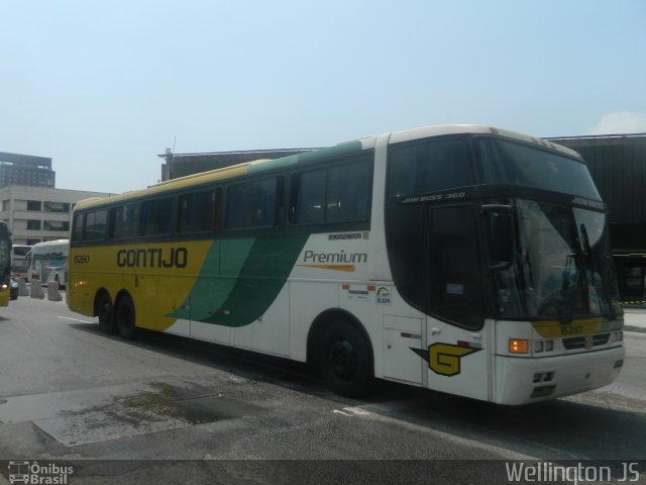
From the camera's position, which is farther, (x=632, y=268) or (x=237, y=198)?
(x=632, y=268)

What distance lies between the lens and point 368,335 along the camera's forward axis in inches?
267

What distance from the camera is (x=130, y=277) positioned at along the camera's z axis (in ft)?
39.9

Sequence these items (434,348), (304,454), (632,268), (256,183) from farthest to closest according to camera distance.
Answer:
(632,268) → (256,183) → (434,348) → (304,454)

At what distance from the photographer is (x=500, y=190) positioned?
561cm

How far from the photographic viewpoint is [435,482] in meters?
4.45

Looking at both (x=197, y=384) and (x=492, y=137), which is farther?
(x=197, y=384)

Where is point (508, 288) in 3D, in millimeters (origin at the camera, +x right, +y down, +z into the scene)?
(1837, 456, 5418)

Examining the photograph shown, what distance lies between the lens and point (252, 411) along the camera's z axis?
651cm

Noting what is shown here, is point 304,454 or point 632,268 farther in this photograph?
point 632,268

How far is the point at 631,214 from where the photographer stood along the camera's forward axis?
2589 cm

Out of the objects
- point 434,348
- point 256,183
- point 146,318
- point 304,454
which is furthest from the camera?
point 146,318

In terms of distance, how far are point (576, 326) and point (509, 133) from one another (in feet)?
7.30

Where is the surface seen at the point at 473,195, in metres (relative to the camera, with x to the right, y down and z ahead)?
(1.57, -0.49, 5.70)

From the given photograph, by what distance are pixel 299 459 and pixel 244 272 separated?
14.4 feet

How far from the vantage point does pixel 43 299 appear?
2739 cm

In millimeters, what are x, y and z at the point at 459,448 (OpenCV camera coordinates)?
(1331, 2000, 5316)

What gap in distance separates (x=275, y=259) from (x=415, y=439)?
3.66m

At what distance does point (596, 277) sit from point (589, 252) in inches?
11.6

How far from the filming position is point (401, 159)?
21.6 feet

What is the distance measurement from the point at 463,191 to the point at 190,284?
20.1ft

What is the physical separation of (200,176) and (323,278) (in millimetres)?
4075

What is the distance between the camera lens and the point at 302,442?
5414 mm
